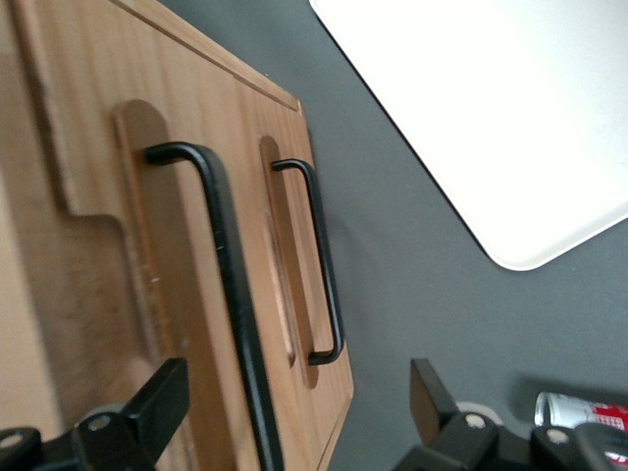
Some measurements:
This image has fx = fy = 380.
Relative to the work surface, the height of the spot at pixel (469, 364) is zero millimetres.
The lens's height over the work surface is four hundred twenty millimetres.
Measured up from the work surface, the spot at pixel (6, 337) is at three hundred forty-five millimetres.
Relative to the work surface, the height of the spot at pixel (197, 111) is two hundred twenty-six millimetres.
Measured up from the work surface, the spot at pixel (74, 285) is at three hundred twenty-four millimetres.
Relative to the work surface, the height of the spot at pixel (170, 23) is two hundred thirty-five millimetres.
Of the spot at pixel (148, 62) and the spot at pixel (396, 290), the spot at pixel (148, 62) is higher.
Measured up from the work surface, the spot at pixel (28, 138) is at three hundred twenty-seven millimetres.
